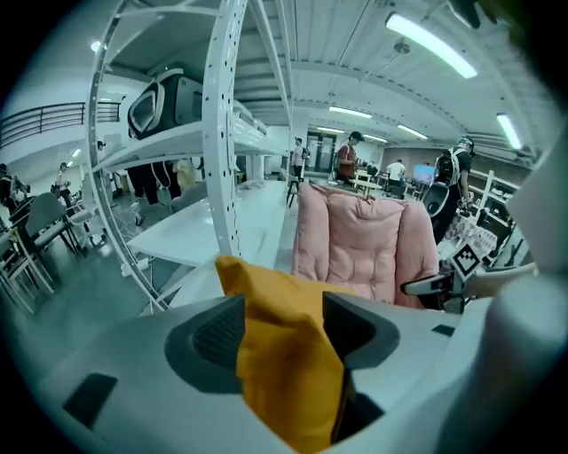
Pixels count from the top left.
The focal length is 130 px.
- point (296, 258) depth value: 39.1 centimetres.
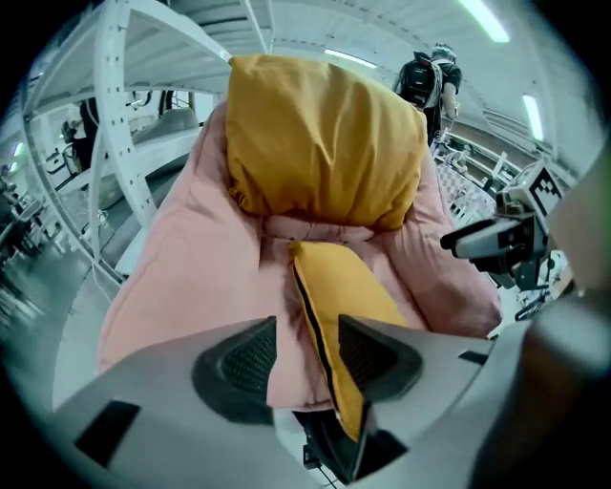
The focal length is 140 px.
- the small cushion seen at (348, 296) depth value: 21.6 centimetres.
